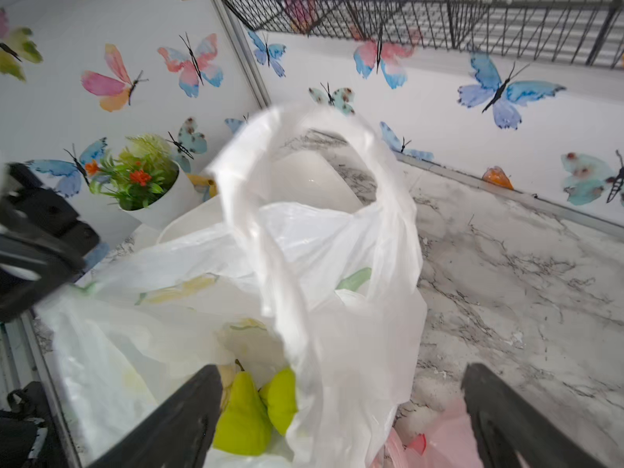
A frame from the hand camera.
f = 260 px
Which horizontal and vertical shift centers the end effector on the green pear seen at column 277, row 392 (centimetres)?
Left by 7.1 cm / down by 21.2 cm
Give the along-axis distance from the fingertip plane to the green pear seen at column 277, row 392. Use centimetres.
13.7 cm
